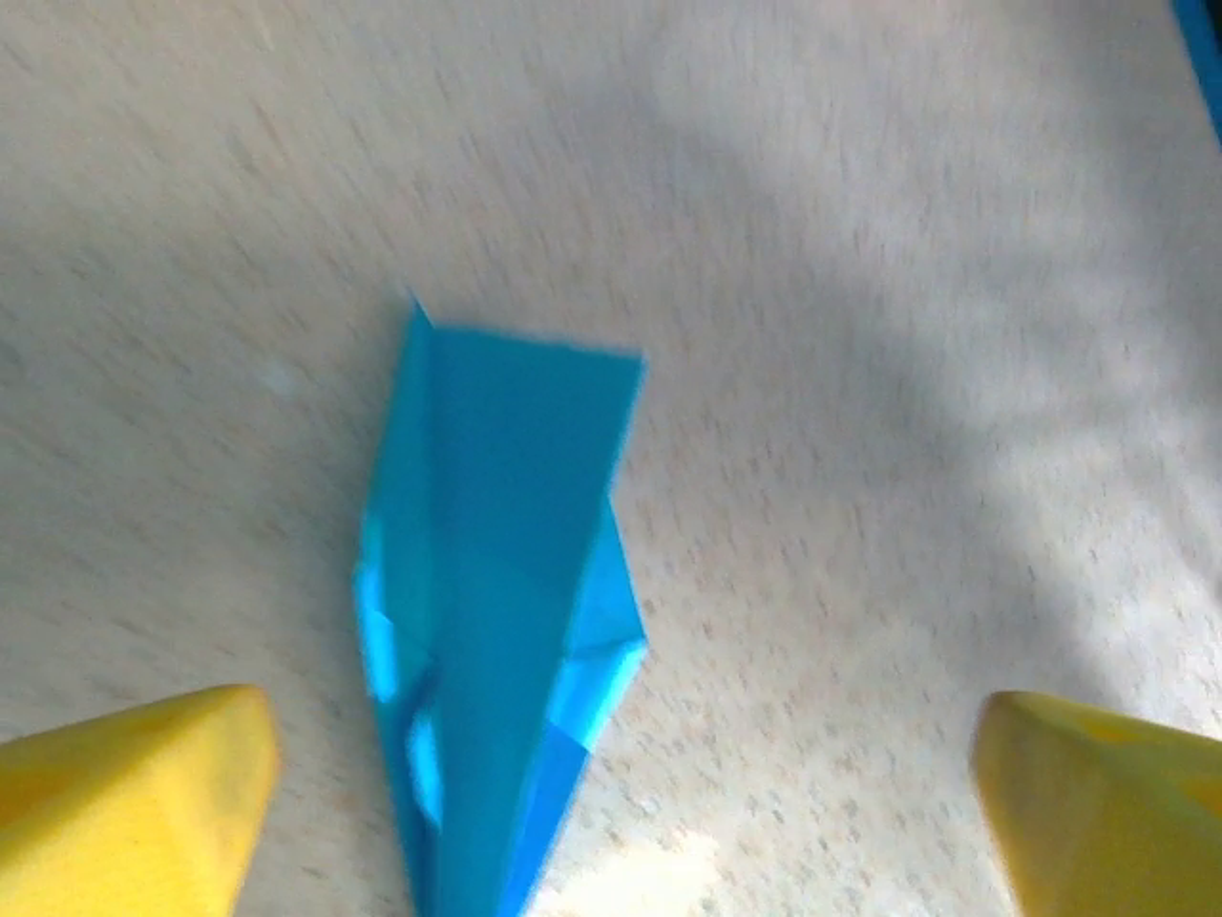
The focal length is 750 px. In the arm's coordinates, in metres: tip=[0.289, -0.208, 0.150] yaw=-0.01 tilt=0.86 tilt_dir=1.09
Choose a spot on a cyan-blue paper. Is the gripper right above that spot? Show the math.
Cyan-blue paper: pixel (503, 635)
Where the gripper would land: (415, 692)
Error right in the picture ≈ 0.020 m
Error up in the picture ≈ 0.015 m
Picture right, in the arm's axes = (cos(yaw), sin(yaw)) = (cos(-0.01), sin(-0.01)) = (1.000, -0.010)
Picture up, in the arm's axes = (-sin(yaw), cos(yaw)) = (0.010, 1.000)
Move = error right × picture right + error up × picture up = 0.020 × (1.000, -0.010) + 0.015 × (0.010, 1.000) = (0.020, 0.015) m
New position = tip + move = (0.289, -0.208) + (0.020, 0.015) = (0.309, -0.193) m
Distance to move = √(0.020² + 0.015²) = 0.025 m
Lined up (within 0.02 m)? 0.025 ≥ 0.02, so no
